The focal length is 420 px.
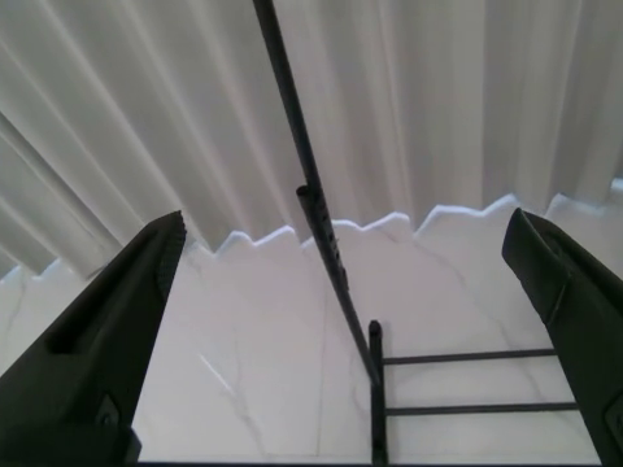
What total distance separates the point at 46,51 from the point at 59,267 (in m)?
0.980

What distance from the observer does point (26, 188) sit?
147.7 centimetres

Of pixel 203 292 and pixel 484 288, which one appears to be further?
pixel 203 292

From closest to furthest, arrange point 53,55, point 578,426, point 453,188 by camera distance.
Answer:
point 578,426 < point 53,55 < point 453,188

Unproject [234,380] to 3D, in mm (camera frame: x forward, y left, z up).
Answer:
(1260, 230, -442)

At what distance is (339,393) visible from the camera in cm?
116.0

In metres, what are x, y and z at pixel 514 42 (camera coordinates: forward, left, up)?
(1.050, -0.508, 0.479)

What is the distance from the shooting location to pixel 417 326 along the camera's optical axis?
1239 mm

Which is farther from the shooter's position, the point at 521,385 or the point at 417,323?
the point at 417,323

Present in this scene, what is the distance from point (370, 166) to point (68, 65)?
922 millimetres

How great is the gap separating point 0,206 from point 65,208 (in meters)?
0.219

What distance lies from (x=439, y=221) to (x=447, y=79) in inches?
20.12

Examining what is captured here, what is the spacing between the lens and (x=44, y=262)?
5.874ft

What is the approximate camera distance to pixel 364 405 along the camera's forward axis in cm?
112.2

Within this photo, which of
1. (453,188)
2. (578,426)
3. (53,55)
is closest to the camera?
(578,426)

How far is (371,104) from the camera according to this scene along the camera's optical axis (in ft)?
3.998

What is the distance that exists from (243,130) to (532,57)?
821mm

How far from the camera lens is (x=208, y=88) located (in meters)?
1.209

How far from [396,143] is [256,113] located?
436 mm

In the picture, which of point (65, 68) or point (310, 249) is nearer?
point (65, 68)

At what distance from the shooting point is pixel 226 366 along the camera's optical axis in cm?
129.9

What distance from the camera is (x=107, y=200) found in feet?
4.922

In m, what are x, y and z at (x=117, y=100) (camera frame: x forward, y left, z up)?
(1.205, 0.555, 0.381)
